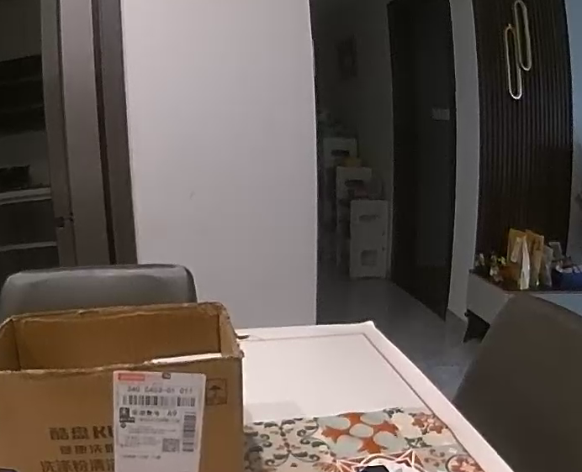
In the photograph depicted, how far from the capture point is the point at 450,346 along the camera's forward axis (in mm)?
2644

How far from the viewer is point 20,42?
316.2 centimetres

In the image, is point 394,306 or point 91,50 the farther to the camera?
point 394,306

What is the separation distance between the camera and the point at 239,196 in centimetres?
161.8

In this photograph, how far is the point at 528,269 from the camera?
2.353 metres

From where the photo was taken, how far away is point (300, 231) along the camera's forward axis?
167.9 centimetres

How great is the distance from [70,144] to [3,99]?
2132 millimetres

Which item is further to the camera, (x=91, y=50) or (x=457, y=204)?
(x=457, y=204)

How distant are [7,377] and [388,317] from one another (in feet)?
9.306

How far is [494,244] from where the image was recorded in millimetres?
2671

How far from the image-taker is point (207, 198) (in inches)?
62.94

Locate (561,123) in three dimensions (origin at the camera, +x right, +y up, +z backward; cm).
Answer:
(154.3, 69.2, -261.9)

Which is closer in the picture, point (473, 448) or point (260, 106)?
point (473, 448)

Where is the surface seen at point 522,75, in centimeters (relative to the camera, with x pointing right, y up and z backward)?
(126.8, 90.2, -252.2)

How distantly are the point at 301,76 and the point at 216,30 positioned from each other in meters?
0.296

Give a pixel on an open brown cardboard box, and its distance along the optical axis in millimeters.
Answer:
[111, 416], 375 millimeters

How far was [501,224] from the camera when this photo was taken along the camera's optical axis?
2.659 meters

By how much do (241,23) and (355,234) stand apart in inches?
94.49
